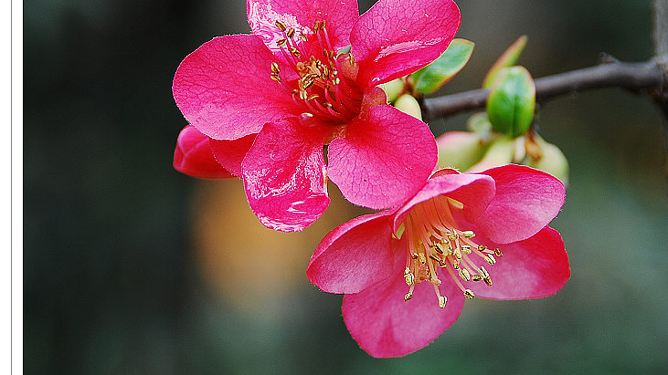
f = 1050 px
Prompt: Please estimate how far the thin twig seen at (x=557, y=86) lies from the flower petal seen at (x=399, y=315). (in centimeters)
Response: 4.4cm

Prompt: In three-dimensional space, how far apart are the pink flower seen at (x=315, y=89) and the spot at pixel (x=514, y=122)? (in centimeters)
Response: 3.3cm

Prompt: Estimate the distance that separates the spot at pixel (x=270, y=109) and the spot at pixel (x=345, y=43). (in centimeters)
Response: 1.4cm

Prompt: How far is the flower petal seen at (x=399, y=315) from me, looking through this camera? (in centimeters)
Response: 14.8cm

